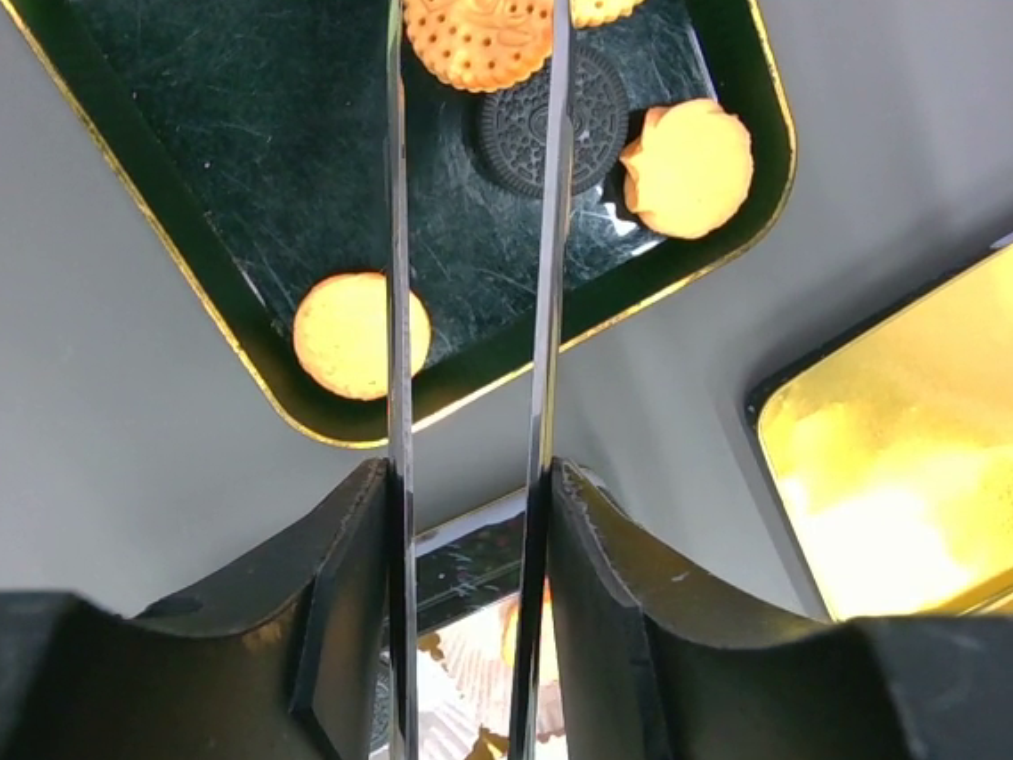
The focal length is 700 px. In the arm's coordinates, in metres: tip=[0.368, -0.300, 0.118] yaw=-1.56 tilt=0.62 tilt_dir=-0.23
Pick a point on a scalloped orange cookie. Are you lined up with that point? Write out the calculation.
Scalloped orange cookie: pixel (689, 164)
Going straight down, the gripper lands at: (426, 375)
Error right in the picture ~ 0.083 m
Error up in the picture ~ 0.066 m
Picture right, in the arm's axes = (cos(yaw), sin(yaw)) = (cos(-1.56), sin(-1.56)) = (0.011, -1.000)
Picture up, in the arm's axes = (-sin(yaw), cos(yaw)) = (1.000, 0.011)
Move = error right * picture right + error up * picture up = 0.083 * (0.011, -1.000) + 0.066 * (1.000, 0.011) = (0.067, -0.082) m
Target = tip + move = (0.368, -0.300) + (0.067, -0.082) = (0.435, -0.382) m
Distance to move = sqrt(0.067**2 + (-0.082)**2) = 0.106 m
Lined up (within 0.02 m)? 0.106 >= 0.02, so no
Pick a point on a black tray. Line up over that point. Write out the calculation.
Black tray: pixel (226, 79)
Going straight down, the gripper lands at: (426, 375)
Error right in the picture ~ -0.057 m
Error up in the picture ~ 0.093 m
Picture right, in the arm's axes = (cos(yaw), sin(yaw)) = (cos(-1.56), sin(-1.56)) = (0.011, -1.000)
Picture up, in the arm's axes = (-sin(yaw), cos(yaw)) = (1.000, 0.011)
Move = error right * picture right + error up * picture up = -0.057 * (0.011, -1.000) + 0.093 * (1.000, 0.011) = (0.092, 0.058) m
Target = tip + move = (0.368, -0.300) + (0.092, 0.058) = (0.460, -0.242) m
Distance to move = sqrt(0.092**2 + 0.058**2) = 0.109 m
Lined up before the move (within 0.02 m)? 0.109 >= 0.02, so no
